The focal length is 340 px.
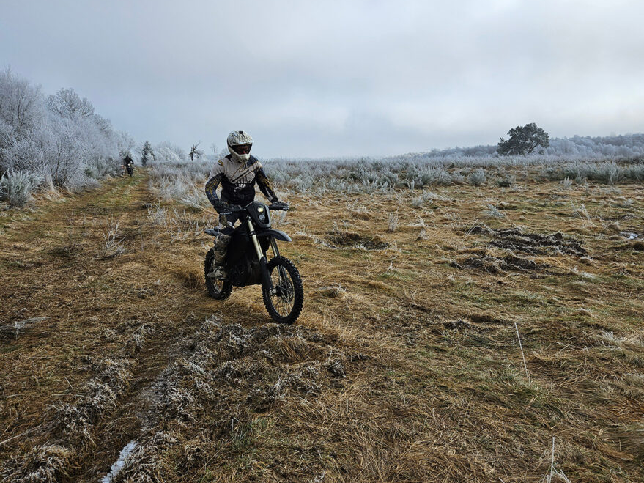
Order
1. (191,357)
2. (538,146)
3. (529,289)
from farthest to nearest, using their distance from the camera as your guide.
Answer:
(538,146) → (529,289) → (191,357)

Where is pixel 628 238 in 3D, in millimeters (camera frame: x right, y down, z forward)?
(5741, -52, 6517)

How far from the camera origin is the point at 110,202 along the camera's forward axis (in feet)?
40.4

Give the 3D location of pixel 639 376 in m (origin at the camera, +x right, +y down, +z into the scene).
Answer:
(2.26, 0.96, 2.46)

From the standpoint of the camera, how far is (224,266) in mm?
3912

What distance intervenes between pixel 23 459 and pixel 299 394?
159 cm

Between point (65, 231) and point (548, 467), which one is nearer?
point (548, 467)

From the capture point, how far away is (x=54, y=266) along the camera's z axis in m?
5.35

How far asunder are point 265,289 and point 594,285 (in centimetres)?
417

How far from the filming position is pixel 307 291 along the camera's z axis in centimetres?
433

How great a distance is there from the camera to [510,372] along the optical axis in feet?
8.62

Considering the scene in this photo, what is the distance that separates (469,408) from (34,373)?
3271 millimetres

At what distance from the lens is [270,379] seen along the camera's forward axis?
8.32ft

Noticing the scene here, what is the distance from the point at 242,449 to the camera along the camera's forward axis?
1908 millimetres

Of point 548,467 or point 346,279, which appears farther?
point 346,279

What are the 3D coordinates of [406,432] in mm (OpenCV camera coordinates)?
(505, 1152, 2055)

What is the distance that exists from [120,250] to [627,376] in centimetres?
686

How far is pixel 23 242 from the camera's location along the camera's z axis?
256 inches

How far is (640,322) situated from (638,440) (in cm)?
199

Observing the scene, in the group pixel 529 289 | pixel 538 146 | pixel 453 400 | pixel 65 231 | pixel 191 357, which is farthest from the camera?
pixel 538 146

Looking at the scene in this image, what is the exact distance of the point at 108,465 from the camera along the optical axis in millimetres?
1883

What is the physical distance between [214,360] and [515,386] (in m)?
2.29

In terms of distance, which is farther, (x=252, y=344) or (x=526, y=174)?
(x=526, y=174)
